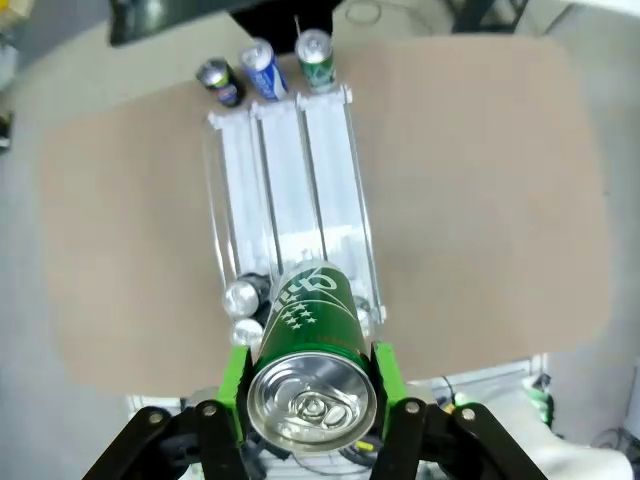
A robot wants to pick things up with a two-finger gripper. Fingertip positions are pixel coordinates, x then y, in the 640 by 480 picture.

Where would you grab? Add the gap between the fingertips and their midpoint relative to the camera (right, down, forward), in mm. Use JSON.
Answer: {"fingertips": [[289, 65], [341, 62]], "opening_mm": 76, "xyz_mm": [-9, -268, 483]}

